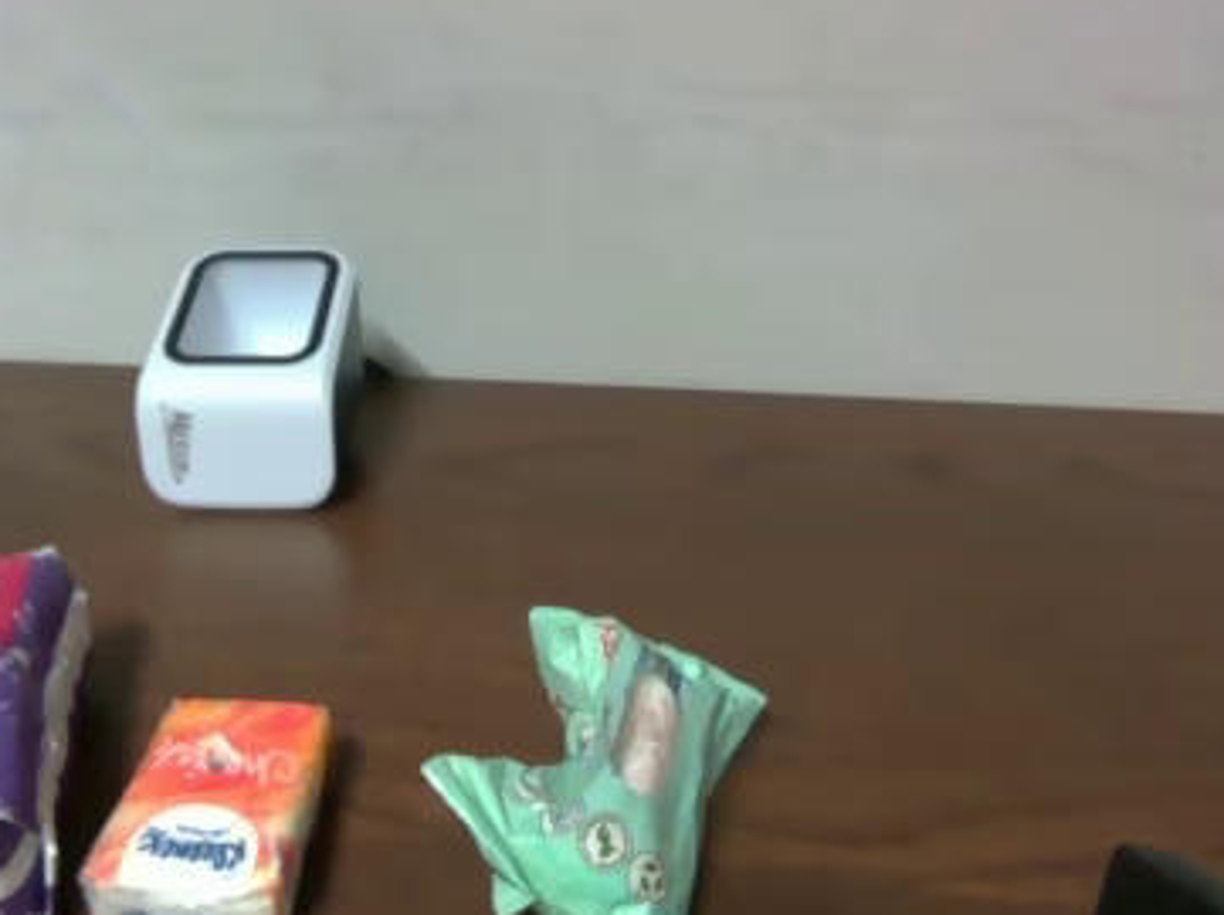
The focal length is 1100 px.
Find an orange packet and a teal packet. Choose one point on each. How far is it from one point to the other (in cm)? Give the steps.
Orange packet: pixel (194, 865), depth ≈ 28.2 cm
Teal packet: pixel (584, 825), depth ≈ 27.7 cm
Difference across the image ≈ 10.1 cm
Depth difference = 28.2 - 27.7 = 0.5 cm
Total distance = √(difference across the image² + depth difference²) = √(10.1² + 0.5²) = 10.1 cm
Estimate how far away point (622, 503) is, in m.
0.49
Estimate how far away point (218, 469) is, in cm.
47.7
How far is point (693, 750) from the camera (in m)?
0.31
